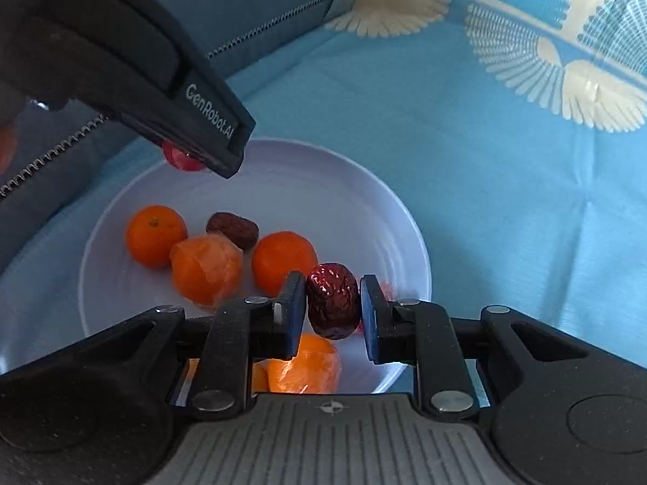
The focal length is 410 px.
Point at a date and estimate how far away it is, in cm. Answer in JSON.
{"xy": [332, 300], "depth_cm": 12.7}
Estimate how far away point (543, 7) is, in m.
0.440
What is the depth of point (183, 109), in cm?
9.7
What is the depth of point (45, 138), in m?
0.226
